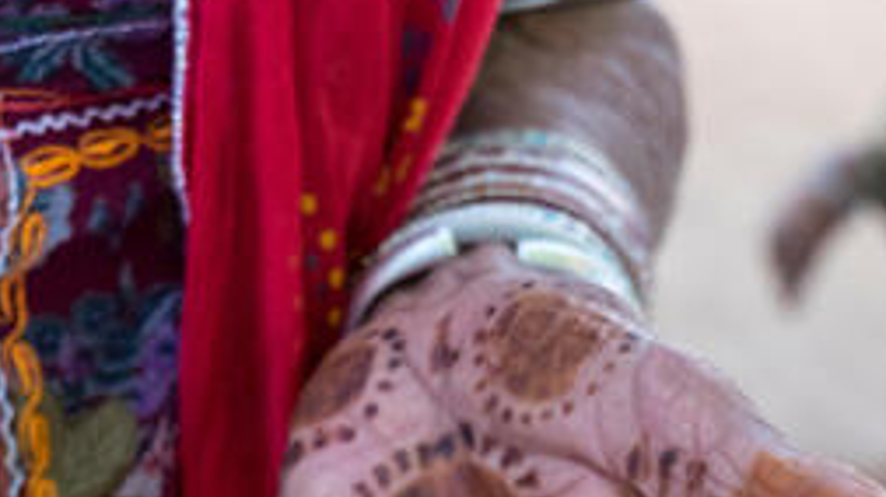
what length is the metal bracelet stack -> I'd put the metal bracelet stack at 0.06 meters.
